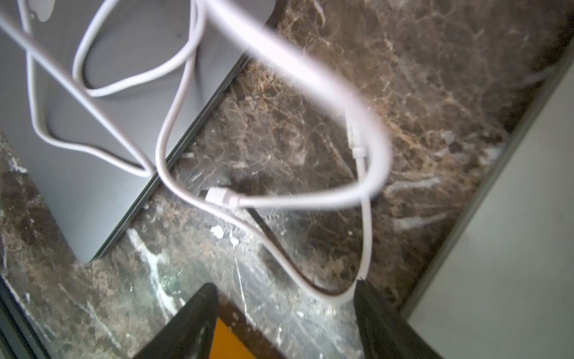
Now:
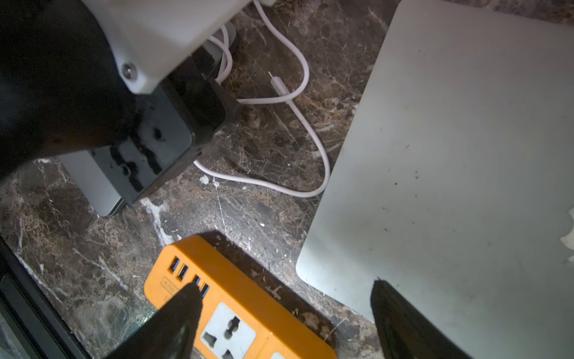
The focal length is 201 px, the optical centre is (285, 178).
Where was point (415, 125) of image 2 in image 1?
out of view
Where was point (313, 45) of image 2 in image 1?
[414, 29]
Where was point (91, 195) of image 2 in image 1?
[69, 232]
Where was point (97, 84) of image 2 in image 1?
moved
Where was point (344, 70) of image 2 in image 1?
[473, 81]
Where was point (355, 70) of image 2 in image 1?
[497, 80]
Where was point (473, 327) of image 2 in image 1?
out of view
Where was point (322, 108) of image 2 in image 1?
[420, 146]
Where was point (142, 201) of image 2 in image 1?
[135, 244]
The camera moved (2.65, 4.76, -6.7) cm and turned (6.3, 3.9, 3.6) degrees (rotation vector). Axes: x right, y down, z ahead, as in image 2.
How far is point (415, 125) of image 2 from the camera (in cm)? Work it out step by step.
Same point in image 1: out of view, so can't triangulate
Depth by eye ≈ 14.0 cm
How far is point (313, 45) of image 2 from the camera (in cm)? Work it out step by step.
Same point in image 1: (414, 29)
Lens distortion: small, but non-square pixels can throw off triangulation
Depth by eye ≈ 17.2 cm
